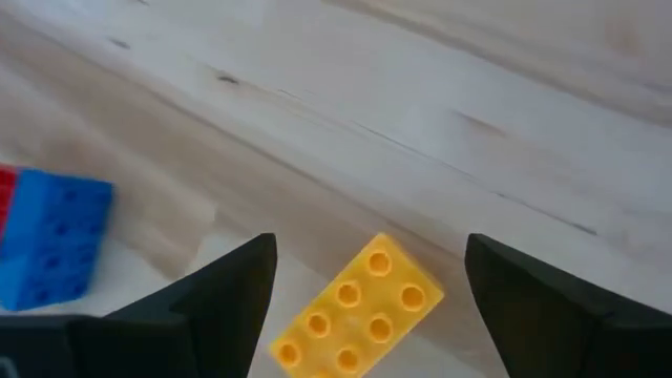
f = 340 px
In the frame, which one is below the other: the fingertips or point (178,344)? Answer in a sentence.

Point (178,344) appears below the fingertips in the frame.

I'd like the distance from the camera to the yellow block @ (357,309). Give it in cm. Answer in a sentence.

The yellow block @ (357,309) sits about 12 centimeters away.

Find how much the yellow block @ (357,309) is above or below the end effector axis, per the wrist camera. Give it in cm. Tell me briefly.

3 centimeters down in the tool frame.

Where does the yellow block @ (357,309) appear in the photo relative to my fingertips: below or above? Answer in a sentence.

In the photo, the yellow block @ (357,309) is below the fingertips.

